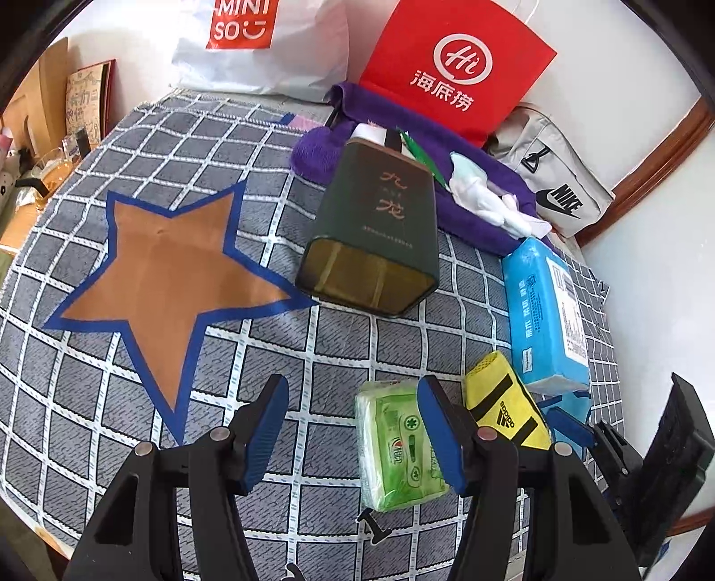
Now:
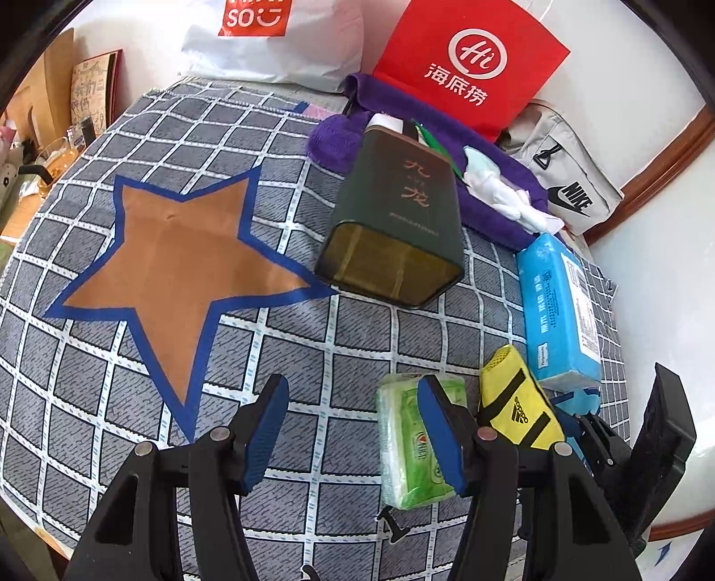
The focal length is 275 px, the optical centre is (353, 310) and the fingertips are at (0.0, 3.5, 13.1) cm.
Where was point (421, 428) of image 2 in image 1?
[397, 433]
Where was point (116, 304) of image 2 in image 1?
[110, 316]
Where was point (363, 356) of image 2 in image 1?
[343, 364]
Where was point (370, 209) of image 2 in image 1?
[347, 222]
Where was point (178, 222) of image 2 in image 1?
[167, 237]
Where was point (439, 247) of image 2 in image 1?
[413, 259]
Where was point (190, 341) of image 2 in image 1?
[178, 351]
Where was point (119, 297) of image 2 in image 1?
[112, 310]
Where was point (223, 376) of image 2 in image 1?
[209, 384]
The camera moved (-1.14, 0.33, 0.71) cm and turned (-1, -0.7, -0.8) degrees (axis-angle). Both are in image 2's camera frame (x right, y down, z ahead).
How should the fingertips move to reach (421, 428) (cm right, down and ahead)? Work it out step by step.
Same point in image 1: (397, 433)
Lens distortion: too large to triangulate
Estimated depth ≈ 13.6 cm
Right of the camera ≈ 3.7 cm
Down from the camera ≈ 6.4 cm
Offset = (right, down, depth) − fingertips = (3.7, 6.4, 13.6) − (0.0, 3.5, 13.1) = (3.7, 2.9, 0.5) cm
Is that point where the fingertips would close? no
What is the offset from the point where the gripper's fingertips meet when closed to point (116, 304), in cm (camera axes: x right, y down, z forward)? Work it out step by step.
Same point in image 1: (110, 316)
Lens distortion: too large to triangulate
Estimated depth ≈ 12.0 cm
Right of the camera ≈ -14.3 cm
Down from the camera ≈ -0.4 cm
Offset = (right, down, depth) − fingertips = (-14.3, -0.4, 12.0) − (0.0, 3.5, 13.1) = (-14.3, -3.9, -1.1) cm
Is that point where the fingertips would close? no
